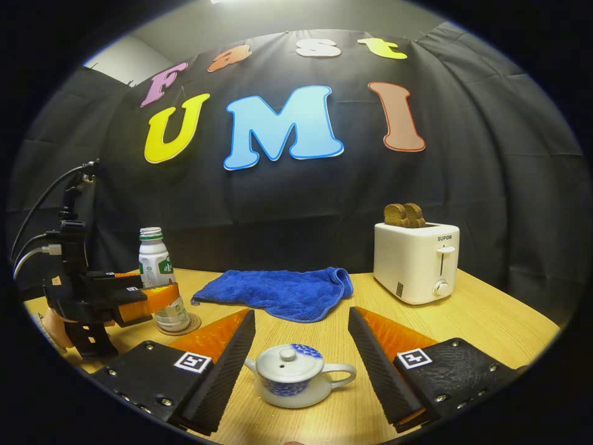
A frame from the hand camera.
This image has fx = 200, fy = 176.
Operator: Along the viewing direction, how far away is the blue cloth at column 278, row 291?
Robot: About 377 millimetres.
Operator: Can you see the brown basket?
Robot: No.
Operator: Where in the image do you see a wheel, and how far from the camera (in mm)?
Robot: Not in frame.
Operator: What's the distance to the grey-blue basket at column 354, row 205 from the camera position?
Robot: Not in frame.
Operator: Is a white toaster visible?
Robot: Yes.
